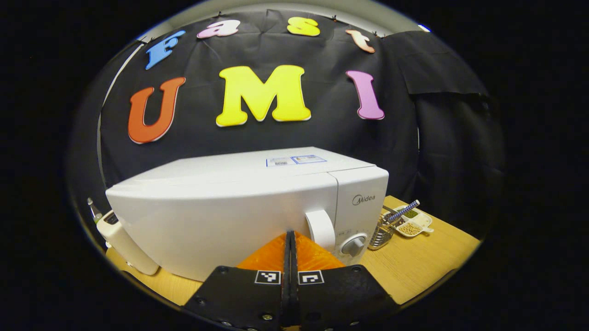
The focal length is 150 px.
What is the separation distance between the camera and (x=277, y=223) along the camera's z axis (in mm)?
125

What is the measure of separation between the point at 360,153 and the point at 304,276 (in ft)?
1.99

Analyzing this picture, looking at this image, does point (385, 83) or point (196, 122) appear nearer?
point (196, 122)

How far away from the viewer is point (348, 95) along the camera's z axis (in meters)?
0.53

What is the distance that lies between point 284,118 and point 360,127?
12.88 inches

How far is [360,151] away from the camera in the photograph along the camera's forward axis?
578 mm

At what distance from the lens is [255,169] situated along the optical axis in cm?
17.2

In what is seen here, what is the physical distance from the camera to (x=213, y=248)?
0.394 ft

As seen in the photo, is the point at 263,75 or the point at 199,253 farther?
the point at 263,75

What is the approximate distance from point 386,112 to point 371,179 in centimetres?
66.0

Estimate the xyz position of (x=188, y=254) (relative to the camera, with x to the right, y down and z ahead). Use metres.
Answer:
(-0.132, 0.125, 0.118)

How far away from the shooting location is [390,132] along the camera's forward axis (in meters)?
0.58

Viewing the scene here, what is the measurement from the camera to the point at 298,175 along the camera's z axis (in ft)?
0.45

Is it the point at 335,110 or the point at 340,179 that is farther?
the point at 335,110

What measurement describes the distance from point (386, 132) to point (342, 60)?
0.46 meters

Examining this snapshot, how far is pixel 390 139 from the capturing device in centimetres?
59.1

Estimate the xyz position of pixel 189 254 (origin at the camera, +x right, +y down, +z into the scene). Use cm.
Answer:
(-12.8, 12.3, 11.8)
